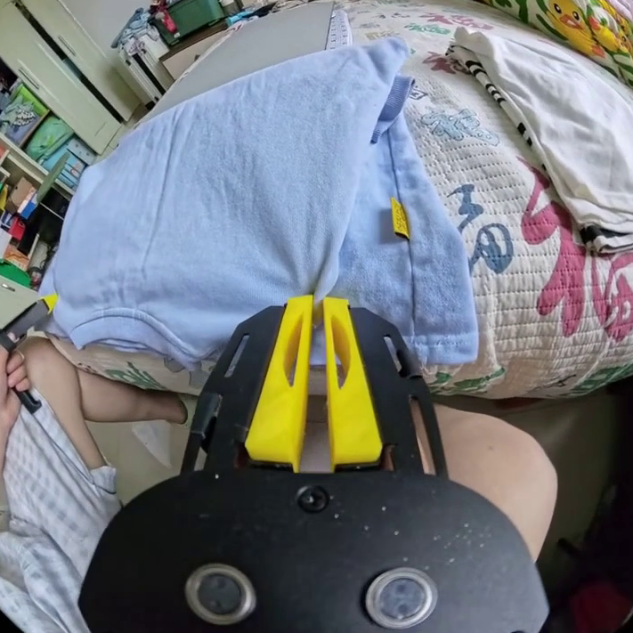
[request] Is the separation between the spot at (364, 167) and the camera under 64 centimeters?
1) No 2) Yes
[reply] 2)
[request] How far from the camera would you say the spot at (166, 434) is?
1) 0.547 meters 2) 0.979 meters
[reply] 2)
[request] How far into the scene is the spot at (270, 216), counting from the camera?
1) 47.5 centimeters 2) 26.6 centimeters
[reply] 2)
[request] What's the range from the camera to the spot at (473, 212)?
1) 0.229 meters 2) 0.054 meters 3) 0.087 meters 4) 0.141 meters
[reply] 1)
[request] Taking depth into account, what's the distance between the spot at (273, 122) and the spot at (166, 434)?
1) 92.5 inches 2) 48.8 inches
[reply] 2)
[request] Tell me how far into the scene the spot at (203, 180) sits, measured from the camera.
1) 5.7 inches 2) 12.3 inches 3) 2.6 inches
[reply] 2)
